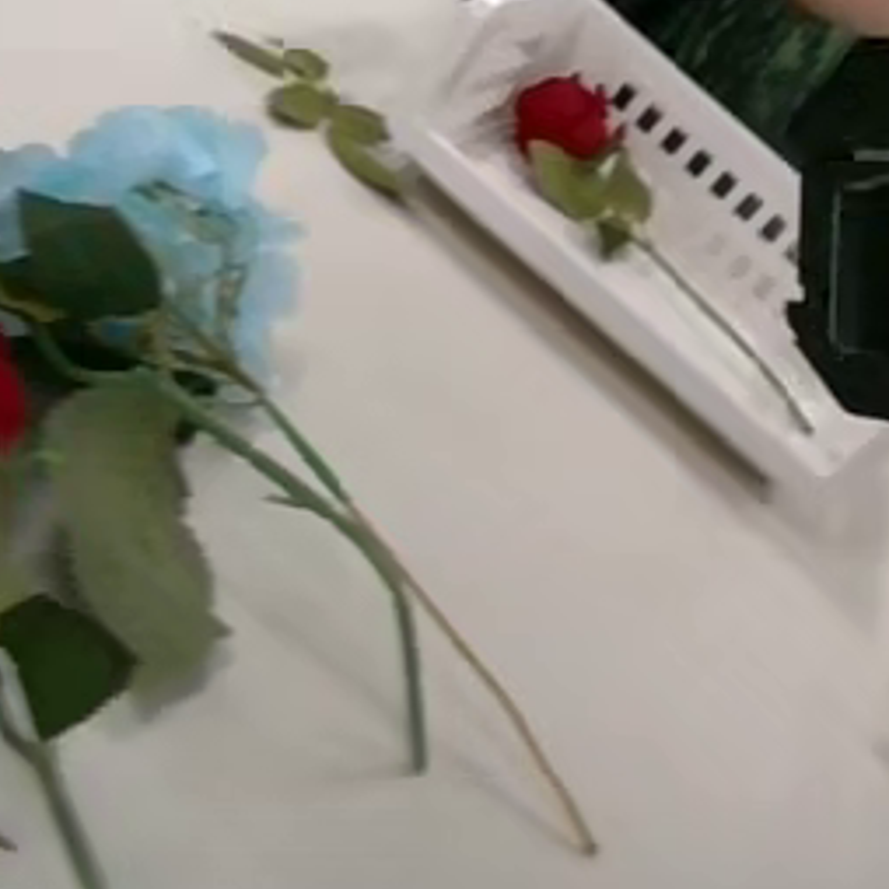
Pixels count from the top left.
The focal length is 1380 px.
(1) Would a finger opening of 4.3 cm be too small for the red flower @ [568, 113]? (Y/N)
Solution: Y
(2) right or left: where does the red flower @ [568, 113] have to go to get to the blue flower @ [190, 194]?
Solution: left
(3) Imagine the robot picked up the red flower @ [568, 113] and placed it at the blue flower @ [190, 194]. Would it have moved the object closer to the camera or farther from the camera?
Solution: closer
